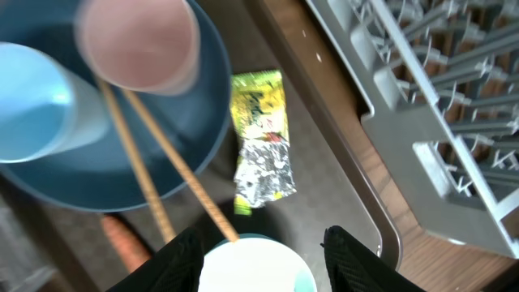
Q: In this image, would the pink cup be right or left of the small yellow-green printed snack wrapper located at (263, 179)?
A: Left
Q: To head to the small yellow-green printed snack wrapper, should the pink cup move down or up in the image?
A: Down
